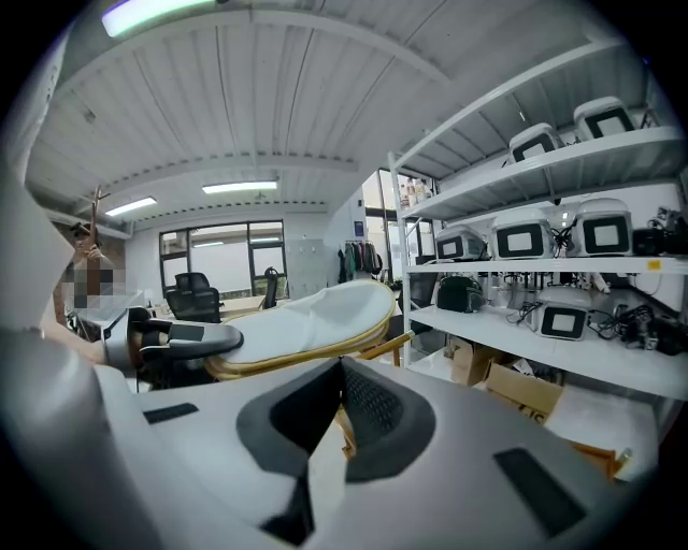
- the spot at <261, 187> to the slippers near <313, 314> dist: 284 cm
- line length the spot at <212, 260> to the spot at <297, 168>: 315 cm
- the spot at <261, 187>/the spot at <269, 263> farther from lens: the spot at <269, 263>
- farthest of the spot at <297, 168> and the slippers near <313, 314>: the spot at <297, 168>
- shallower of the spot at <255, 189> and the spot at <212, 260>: the spot at <255, 189>
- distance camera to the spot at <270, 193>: 323 cm
